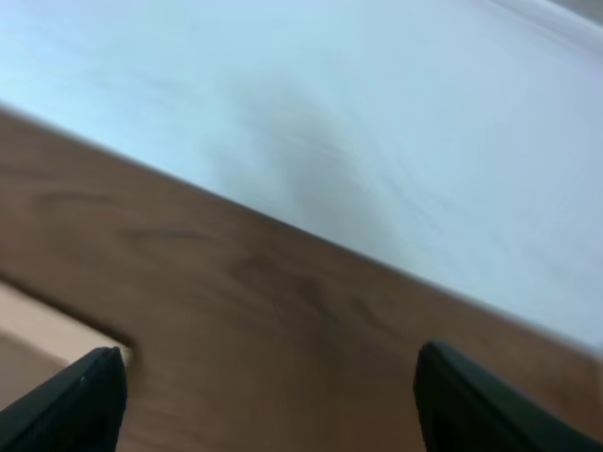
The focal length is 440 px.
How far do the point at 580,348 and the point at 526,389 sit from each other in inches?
5.83

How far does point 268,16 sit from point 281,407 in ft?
1.281

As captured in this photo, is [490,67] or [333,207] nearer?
[490,67]

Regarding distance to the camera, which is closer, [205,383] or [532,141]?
[532,141]

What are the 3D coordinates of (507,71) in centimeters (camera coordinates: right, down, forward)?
(16.9, -12.8, 36.9)

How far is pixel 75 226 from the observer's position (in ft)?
1.585

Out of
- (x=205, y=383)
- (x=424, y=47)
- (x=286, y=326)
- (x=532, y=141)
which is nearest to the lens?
(x=424, y=47)

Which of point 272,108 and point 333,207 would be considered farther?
point 333,207

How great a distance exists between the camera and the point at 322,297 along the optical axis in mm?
564

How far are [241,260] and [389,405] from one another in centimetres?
24.8

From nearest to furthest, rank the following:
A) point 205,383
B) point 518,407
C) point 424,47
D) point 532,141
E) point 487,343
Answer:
point 518,407 → point 424,47 → point 532,141 → point 205,383 → point 487,343

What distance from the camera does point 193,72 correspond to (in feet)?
1.378

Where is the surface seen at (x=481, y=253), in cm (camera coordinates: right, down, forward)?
(22.6, 3.4, 56.5)

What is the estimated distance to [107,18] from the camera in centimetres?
38.4

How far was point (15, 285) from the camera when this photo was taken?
0.428 meters

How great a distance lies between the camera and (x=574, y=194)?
1.511ft

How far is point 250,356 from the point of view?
0.489m

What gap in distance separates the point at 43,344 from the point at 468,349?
20.60 inches

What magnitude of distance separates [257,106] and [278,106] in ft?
0.075

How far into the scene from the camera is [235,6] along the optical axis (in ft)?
1.177

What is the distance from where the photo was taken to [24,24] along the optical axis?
404 mm

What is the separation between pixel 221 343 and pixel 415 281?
29.8 cm

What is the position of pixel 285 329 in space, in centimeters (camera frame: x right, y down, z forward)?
(-2.0, 12.4, 52.1)
